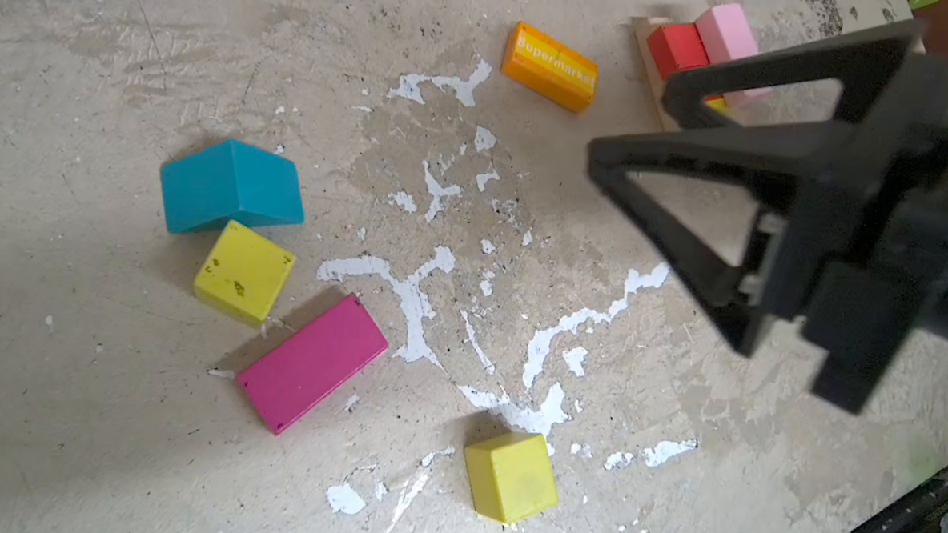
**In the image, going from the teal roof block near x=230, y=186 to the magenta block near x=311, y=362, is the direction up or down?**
Down.

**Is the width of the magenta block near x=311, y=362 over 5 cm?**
No.

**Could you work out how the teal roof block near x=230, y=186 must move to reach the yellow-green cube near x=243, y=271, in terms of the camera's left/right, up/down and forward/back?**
Right 0.8 cm, down 3.3 cm, back 0.8 cm.

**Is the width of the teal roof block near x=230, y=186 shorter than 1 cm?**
No.

